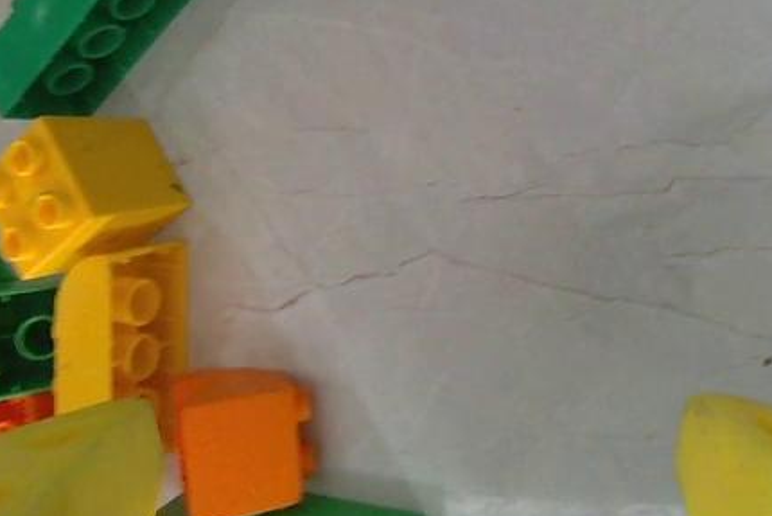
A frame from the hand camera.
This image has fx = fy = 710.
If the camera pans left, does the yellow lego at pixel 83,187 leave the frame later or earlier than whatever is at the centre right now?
later
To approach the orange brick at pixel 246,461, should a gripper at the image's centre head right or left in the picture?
left
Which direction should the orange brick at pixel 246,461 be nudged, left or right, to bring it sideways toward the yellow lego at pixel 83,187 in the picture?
left
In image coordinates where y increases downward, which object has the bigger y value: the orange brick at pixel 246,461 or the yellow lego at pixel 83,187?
the orange brick
